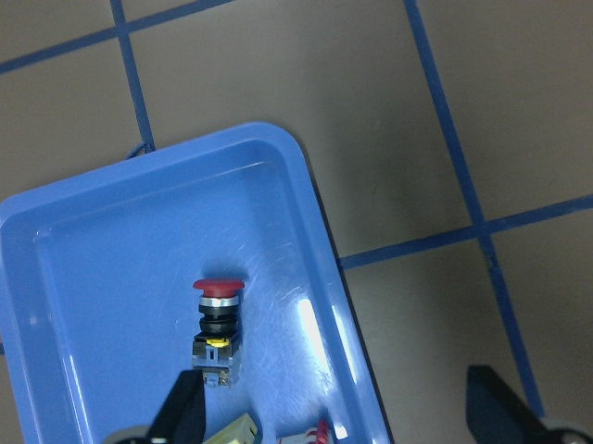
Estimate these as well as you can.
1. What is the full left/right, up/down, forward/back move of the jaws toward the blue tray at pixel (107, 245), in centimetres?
left: 17.1 / up: 1.8 / forward: 19.4
